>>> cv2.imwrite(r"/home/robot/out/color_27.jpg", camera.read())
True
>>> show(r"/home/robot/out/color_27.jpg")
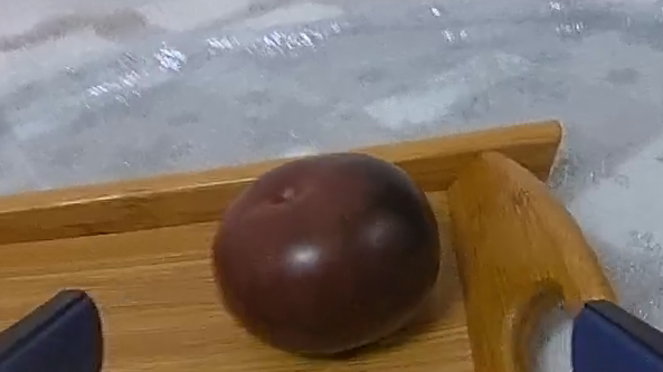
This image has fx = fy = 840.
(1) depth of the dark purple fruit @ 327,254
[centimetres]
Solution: 22.0
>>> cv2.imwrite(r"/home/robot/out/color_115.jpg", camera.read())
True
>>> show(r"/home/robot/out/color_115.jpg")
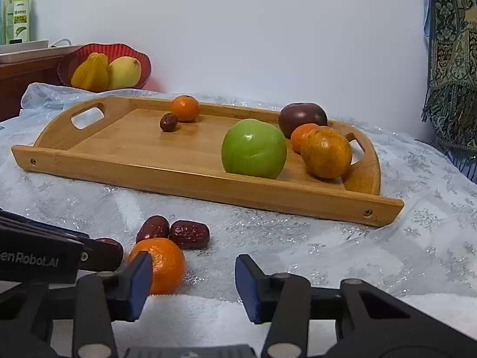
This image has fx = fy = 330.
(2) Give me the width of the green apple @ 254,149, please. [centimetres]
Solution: 5.6
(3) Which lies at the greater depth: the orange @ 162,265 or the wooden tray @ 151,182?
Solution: wooden tray
